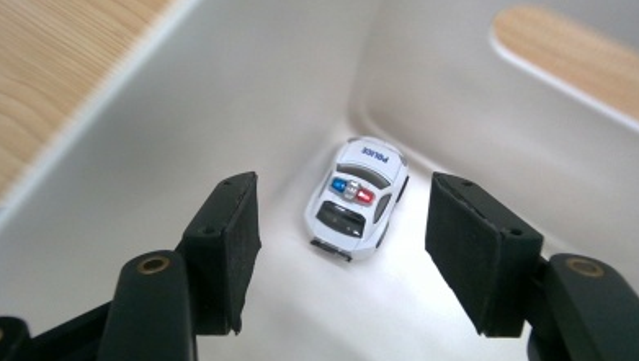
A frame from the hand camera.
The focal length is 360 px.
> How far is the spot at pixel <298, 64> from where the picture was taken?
12.2 cm.
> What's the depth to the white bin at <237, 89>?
Around 10.4 cm.
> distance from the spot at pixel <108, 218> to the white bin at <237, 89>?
Looks like 5.0 cm.
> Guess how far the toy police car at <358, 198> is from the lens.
It's 17.4 cm away.
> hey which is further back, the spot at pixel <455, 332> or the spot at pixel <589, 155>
The spot at pixel <455, 332> is deeper.
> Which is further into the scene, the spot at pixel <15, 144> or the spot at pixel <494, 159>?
Farther: the spot at pixel <15, 144>
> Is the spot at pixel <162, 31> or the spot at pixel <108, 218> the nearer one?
The spot at pixel <162, 31> is closer.
